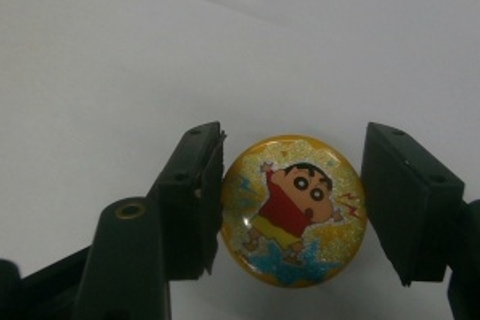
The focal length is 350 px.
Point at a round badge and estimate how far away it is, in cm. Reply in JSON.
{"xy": [292, 196], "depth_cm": 8.6}
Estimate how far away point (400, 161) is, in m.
0.08
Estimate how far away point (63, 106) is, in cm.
15.8
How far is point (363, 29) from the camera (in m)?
0.18
